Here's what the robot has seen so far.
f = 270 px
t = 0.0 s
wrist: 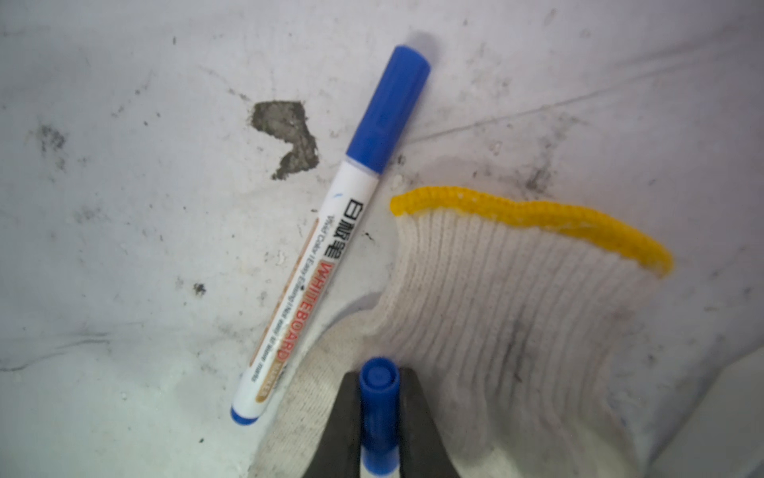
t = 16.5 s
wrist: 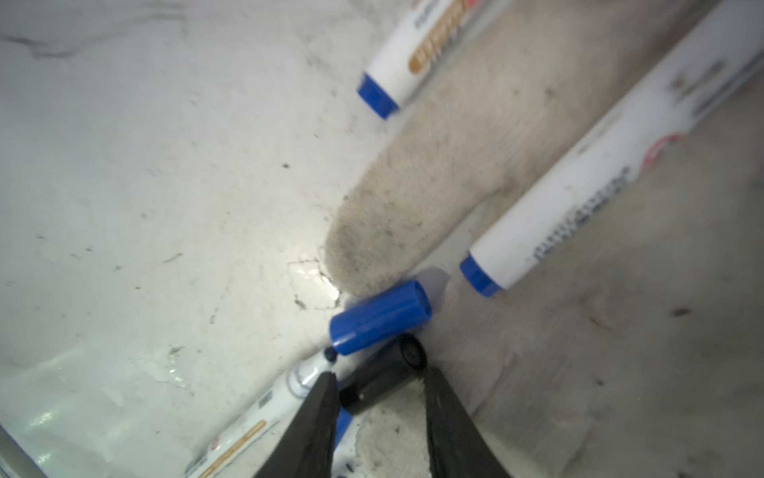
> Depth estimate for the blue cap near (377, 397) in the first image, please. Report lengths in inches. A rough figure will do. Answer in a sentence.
The range from the camera to the blue cap near (377, 397) in the first image is 3 in.
